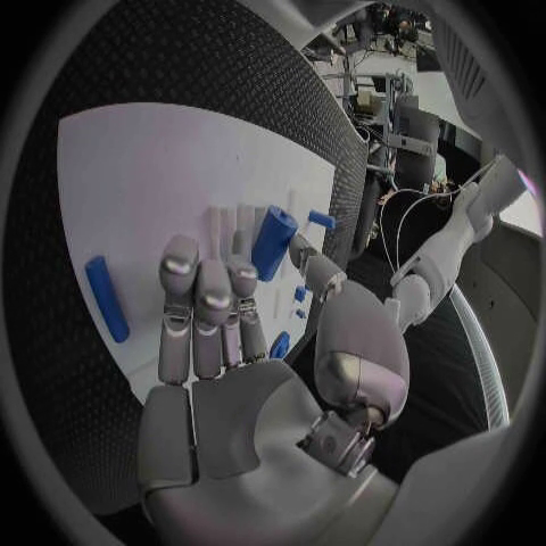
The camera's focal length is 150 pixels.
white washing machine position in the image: No white washing machine in view
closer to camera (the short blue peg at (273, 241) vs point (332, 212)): The short blue peg at (273, 241)
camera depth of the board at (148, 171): 7.4 centimeters
